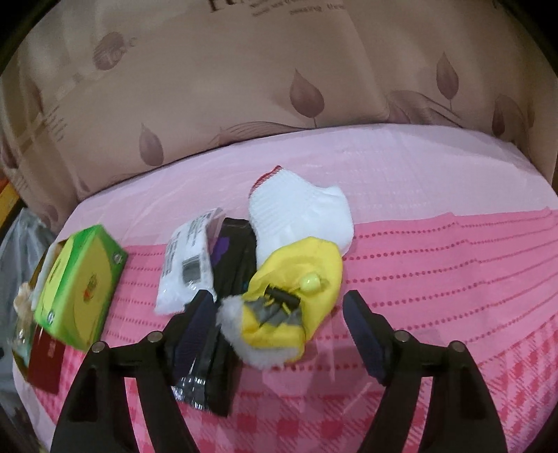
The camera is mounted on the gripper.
As seen in the photo, which lies farther from the camera: point (265, 151) or point (167, 269)?
[1] point (265, 151) [2] point (167, 269)
1

Depth of point (276, 359) from the viewer?
[1] 5.5 cm [2] 10.3 cm [3] 19.4 cm
2

Which of point (380, 148) and point (253, 103) is at the greater distance from the camera?
[1] point (380, 148) [2] point (253, 103)
2

How far back from the lens is point (198, 260)?
[1] 29.7 cm [2] 14.7 cm
2

the depth at point (246, 204)?
[1] 41.6 cm [2] 77.5 cm [3] 12.0 cm [4] 22.4 cm
4

How far is point (198, 260) away from point (246, 204)?
[1] 9.5 cm [2] 60.9 cm [3] 32.8 cm [4] 17.6 cm
1

